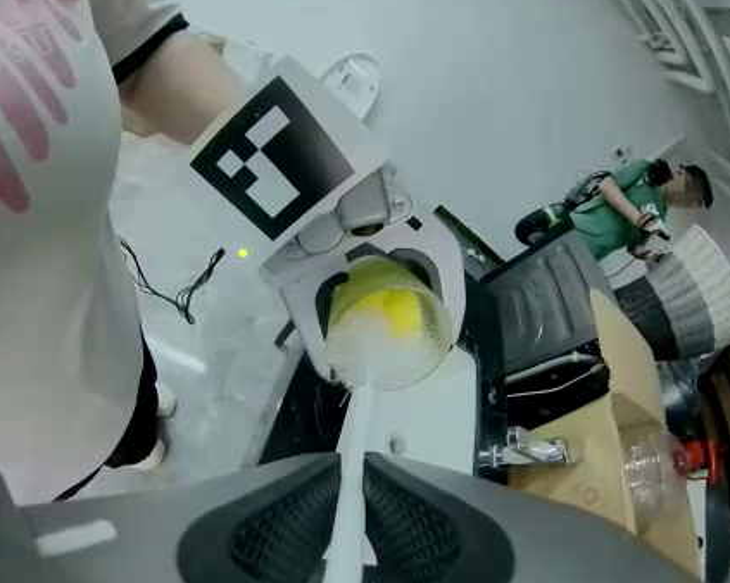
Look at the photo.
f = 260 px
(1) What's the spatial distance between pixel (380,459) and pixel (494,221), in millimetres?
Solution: 2609
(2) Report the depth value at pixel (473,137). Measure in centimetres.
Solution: 186.2
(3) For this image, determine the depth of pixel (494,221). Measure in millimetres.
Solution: 2292
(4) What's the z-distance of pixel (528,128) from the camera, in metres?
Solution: 1.702
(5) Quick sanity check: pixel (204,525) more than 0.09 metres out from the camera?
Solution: nope
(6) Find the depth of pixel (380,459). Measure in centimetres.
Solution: 9.1
